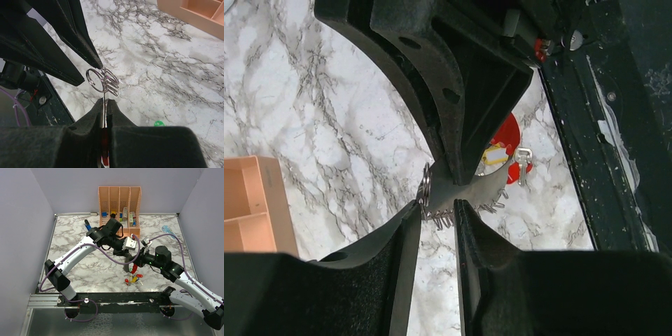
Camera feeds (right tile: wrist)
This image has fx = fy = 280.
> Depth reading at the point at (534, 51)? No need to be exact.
13cm
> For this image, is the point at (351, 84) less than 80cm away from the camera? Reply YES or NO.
YES
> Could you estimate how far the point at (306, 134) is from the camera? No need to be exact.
42cm
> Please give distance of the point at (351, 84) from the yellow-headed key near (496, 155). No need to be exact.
24cm
